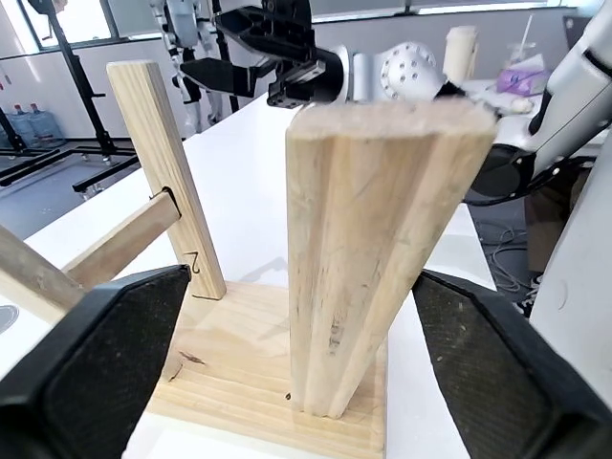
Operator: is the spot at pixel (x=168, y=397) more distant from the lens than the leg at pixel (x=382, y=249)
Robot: Yes
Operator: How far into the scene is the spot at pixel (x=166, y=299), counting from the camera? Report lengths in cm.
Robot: 8.4 cm
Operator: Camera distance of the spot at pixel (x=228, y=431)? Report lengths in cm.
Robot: 20.3 cm
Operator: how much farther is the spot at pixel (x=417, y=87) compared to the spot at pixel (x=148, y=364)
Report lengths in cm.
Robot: 25.5 cm
